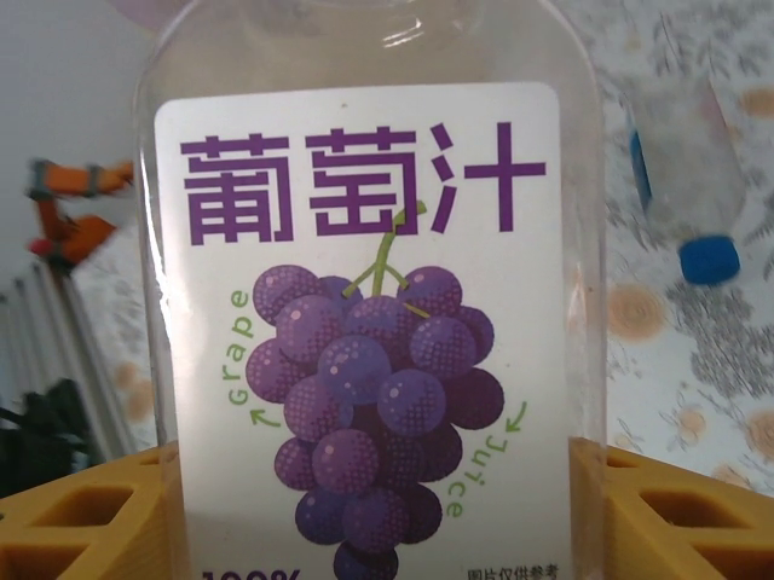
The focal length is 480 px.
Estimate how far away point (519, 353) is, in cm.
6.1
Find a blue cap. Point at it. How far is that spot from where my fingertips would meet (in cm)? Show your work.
Where the fingertips would meet: pixel (391, 462), depth ≈ 9.4 cm
Blue cap: pixel (708, 259), depth ≈ 29.0 cm
Ahead = object depth − fingertip depth = 29.0 − 9.4 = 19.6 cm
Right of the fingertips ≈ 19.5 cm
Down from the fingertips ≈ -5.2 cm
Distance = √(ahead² + right² + down²) = √(19.6² + 19.5² + (-5.2)²) = 28.1 cm
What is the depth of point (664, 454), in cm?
28.7
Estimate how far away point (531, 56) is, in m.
0.060
